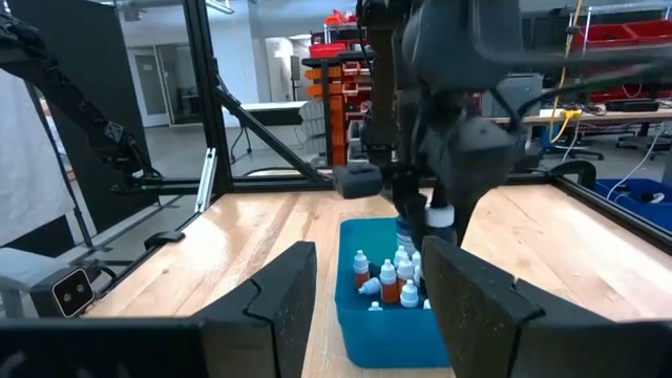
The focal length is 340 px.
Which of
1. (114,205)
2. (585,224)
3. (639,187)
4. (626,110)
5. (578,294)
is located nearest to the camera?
(578,294)

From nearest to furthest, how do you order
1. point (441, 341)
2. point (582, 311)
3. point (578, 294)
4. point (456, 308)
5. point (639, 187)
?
point (582, 311) < point (456, 308) < point (441, 341) < point (578, 294) < point (639, 187)

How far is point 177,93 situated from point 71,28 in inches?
70.79

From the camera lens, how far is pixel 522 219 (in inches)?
23.21

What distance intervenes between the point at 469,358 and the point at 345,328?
223mm

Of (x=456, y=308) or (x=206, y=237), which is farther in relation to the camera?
(x=206, y=237)

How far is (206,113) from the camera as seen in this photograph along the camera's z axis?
776 mm

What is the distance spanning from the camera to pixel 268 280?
2.84 inches

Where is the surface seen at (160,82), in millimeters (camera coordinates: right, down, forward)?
(-2347, -1408, 4404)

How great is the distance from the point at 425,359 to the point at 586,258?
0.311 m

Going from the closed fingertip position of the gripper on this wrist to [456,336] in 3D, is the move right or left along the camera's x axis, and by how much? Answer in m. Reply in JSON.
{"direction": "right", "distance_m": 0.018}

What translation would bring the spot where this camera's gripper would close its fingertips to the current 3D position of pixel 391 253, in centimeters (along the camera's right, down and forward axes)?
(5.3, 6.1, 32.0)

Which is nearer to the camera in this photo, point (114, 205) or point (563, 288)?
point (563, 288)

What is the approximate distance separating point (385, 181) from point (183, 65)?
4.853m

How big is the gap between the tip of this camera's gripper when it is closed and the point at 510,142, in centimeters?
17.0

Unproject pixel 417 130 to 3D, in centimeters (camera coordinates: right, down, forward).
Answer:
(6.1, -4.8, 27.1)

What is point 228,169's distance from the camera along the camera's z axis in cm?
82.8

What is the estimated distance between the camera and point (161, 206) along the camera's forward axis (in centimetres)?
349.4

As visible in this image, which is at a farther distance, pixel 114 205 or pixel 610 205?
pixel 114 205

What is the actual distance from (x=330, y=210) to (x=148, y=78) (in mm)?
4684

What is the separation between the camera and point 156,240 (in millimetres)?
584

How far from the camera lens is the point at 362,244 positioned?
43.0cm

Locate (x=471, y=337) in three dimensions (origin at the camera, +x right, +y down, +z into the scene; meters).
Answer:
(0.029, 0.033, 0.075)

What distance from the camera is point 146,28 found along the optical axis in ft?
13.858

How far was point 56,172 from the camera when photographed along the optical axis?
107.98 inches

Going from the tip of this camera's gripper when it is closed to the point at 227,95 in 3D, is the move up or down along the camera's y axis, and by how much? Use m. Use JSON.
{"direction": "up", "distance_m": 0.237}

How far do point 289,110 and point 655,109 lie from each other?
11.489 feet
